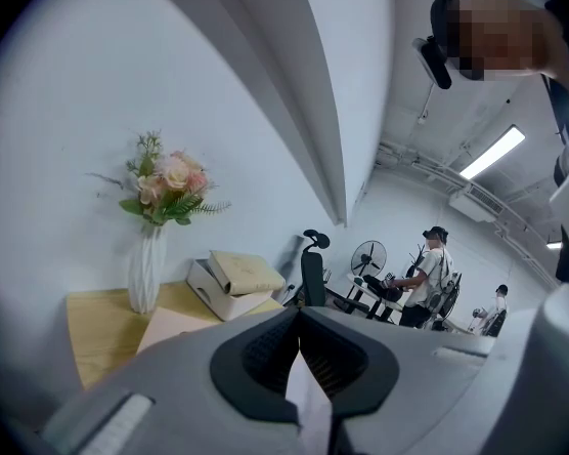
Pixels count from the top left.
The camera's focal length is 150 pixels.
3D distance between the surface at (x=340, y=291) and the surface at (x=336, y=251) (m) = 0.92
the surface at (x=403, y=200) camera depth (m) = 2.95
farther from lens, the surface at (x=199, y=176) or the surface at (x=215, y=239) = surface at (x=215, y=239)
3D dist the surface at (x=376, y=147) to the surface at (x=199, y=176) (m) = 2.86
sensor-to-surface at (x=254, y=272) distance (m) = 0.48
